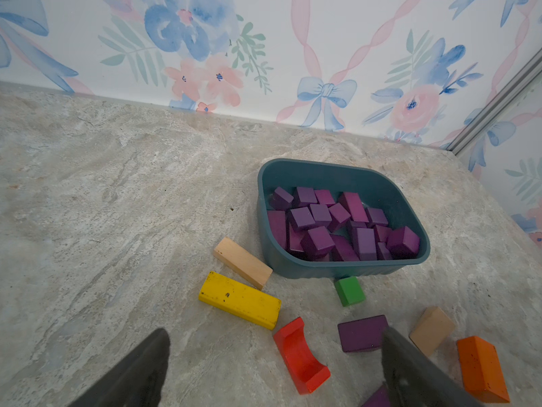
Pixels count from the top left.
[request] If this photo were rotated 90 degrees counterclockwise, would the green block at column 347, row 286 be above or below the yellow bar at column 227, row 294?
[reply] Above.
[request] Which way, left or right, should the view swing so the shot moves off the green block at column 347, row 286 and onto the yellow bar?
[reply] Left.
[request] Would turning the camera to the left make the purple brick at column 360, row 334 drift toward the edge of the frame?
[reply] Yes.
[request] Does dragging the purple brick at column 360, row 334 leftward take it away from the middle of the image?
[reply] No.
